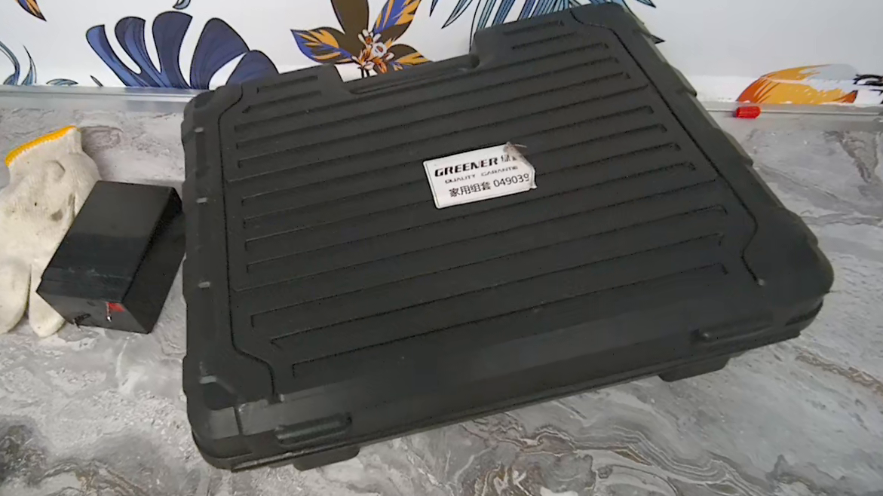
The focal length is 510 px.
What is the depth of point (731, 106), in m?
0.46
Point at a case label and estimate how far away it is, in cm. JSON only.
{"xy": [476, 175], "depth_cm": 32.8}
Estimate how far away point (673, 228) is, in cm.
29.3
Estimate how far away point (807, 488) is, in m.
0.29
